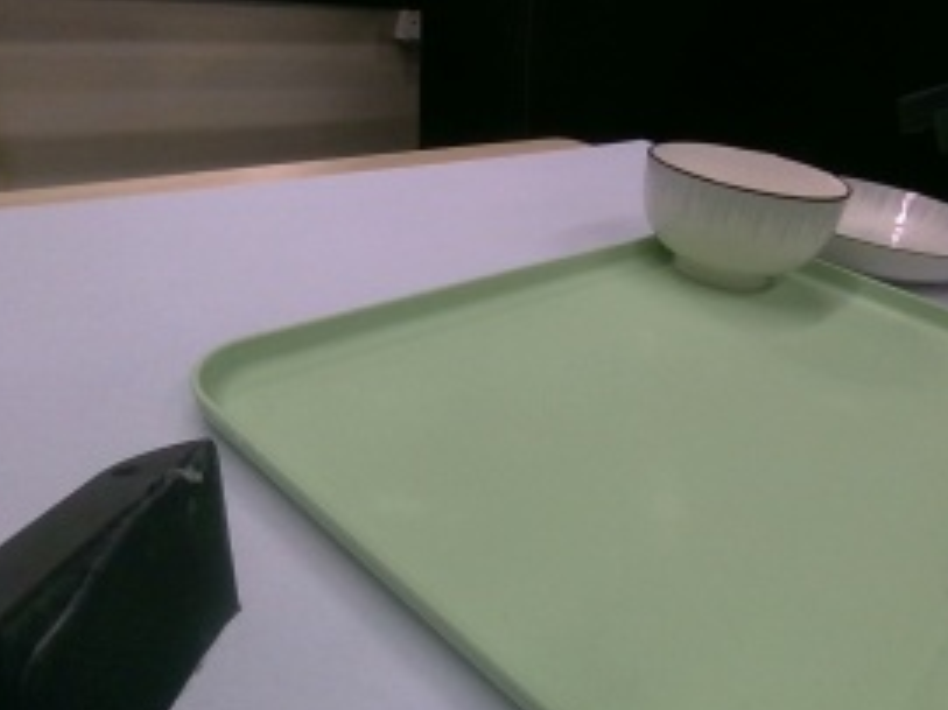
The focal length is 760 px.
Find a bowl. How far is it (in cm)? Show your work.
Pixel: (743, 204)
Edge pixels: (646, 202), (829, 235)
Size in pixels = √((829 − 646)² + (235 − 202)²) = 186 px
Actual size ≈ 9.8 cm
Distance from the camera = focal length × actual size / size in pixels = 760 × 9.8 / 186 = 40.0 cm
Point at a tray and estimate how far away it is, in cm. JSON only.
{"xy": [638, 463], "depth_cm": 27.4}
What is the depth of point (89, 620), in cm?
6.1
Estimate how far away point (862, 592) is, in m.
0.231
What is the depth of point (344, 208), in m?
0.483
